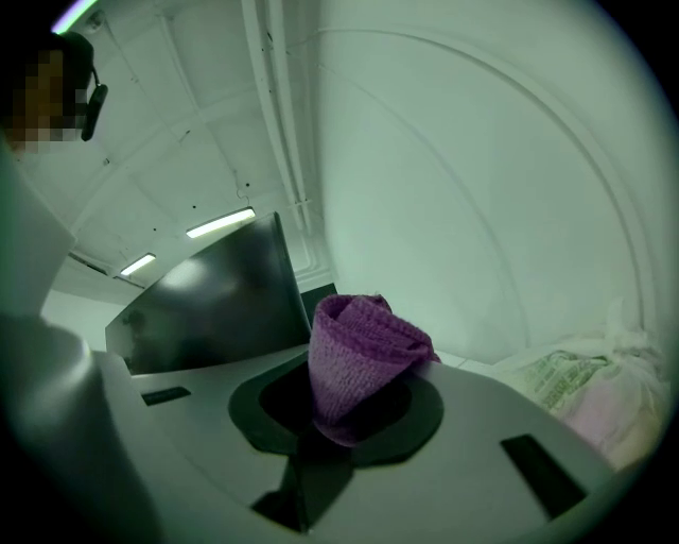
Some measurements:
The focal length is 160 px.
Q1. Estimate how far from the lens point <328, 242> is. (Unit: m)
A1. 3.334m.

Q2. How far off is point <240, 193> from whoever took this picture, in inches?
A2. 97.0in.

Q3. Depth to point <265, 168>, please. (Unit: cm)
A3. 223.7cm.

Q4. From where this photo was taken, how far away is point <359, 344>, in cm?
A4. 7.3cm.

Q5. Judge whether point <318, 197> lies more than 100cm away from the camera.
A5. Yes.

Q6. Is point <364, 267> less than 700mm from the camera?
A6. No.

